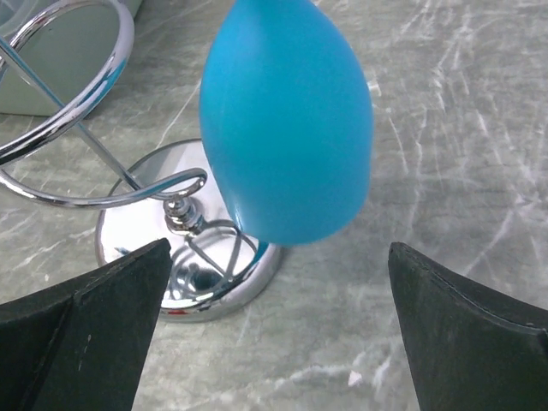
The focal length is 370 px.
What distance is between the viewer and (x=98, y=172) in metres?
0.332

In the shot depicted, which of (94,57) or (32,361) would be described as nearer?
(32,361)

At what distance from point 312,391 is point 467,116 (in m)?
0.251

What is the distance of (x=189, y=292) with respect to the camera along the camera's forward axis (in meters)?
0.260

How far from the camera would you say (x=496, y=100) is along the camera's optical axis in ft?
1.016

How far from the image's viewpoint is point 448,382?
0.295 feet

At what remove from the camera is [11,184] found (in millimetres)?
168

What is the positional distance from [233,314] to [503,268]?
0.192 metres

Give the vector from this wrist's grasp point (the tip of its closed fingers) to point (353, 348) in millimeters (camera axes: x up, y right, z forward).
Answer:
(-77, 51, 94)

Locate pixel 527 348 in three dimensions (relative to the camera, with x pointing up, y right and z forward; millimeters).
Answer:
(-24, 42, 59)

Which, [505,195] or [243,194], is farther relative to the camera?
[505,195]

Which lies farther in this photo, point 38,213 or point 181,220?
point 38,213

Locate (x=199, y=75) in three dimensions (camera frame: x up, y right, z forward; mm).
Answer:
(127, -72, 366)

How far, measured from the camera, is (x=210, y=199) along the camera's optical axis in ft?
0.942

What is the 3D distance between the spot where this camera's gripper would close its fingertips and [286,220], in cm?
2.4

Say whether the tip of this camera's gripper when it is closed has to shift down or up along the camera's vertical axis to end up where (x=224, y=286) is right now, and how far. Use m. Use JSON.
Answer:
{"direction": "down", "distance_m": 0.037}

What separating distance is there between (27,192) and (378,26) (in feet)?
1.104

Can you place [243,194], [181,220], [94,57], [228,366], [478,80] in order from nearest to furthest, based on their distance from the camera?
[243,194] < [228,366] < [181,220] < [478,80] < [94,57]

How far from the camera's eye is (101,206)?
0.606ft

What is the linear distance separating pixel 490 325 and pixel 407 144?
254 millimetres

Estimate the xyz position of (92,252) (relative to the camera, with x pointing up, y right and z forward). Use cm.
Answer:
(-3.7, -14.3, 30.0)

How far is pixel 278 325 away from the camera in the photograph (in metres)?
0.256

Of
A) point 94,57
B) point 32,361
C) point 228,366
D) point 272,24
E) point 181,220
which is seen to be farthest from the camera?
point 94,57

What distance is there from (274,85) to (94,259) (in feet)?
0.753

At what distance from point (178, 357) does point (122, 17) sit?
0.209 m

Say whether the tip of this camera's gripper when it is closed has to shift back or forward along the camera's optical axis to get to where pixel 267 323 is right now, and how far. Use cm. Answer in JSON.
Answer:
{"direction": "forward", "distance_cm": 10.9}

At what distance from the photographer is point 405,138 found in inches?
12.05
